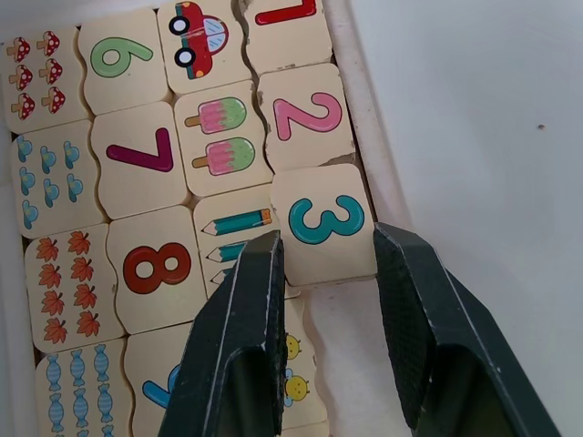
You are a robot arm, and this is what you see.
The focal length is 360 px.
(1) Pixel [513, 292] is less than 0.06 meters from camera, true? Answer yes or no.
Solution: No.
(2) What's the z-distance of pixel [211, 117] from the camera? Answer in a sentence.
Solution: I'd estimate 0.116 meters.
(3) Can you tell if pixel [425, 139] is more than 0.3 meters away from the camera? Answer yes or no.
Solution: No.
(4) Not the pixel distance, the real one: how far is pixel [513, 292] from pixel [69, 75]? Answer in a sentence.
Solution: I'd say 0.162 meters.
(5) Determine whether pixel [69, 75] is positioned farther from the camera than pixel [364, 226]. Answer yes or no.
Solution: Yes.
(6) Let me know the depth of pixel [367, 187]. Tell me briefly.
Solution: 0.113 meters from the camera.
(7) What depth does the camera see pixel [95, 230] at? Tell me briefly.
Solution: 0.113 meters.
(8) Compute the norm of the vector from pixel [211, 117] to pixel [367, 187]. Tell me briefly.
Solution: 0.055 meters
